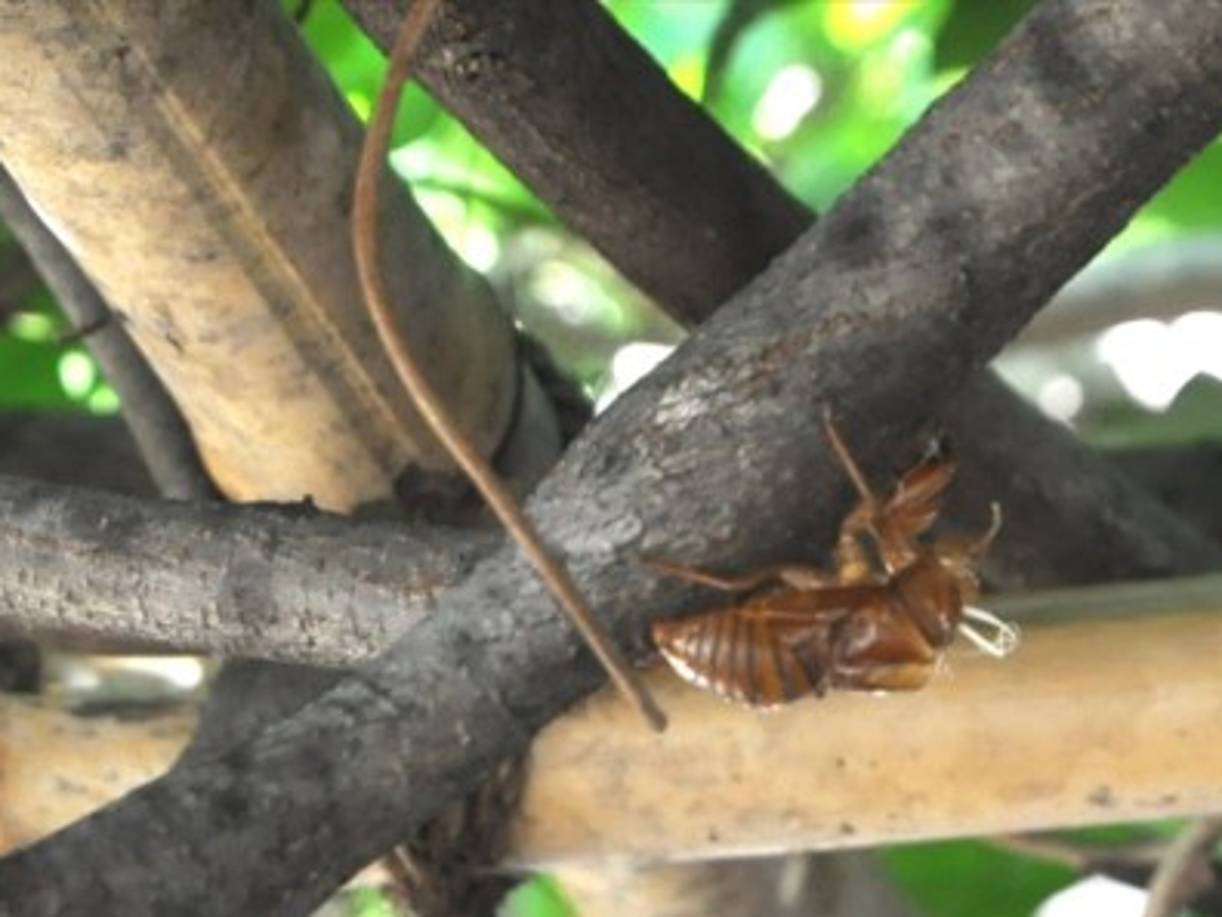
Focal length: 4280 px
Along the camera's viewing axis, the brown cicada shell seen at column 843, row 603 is 38.2 centimeters out.
